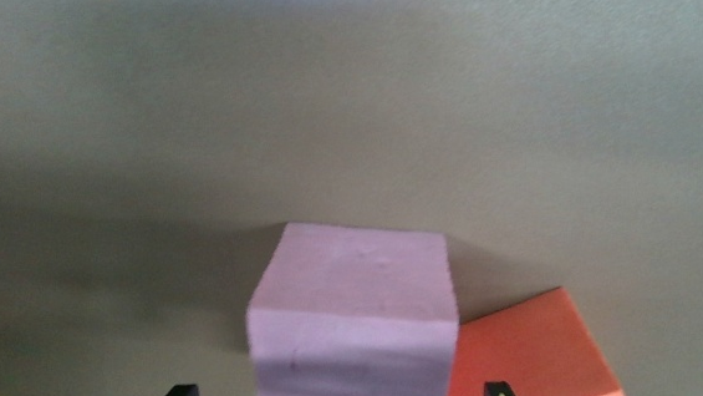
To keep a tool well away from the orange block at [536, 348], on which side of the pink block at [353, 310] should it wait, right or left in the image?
left
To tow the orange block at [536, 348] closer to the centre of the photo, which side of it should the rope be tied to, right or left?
left
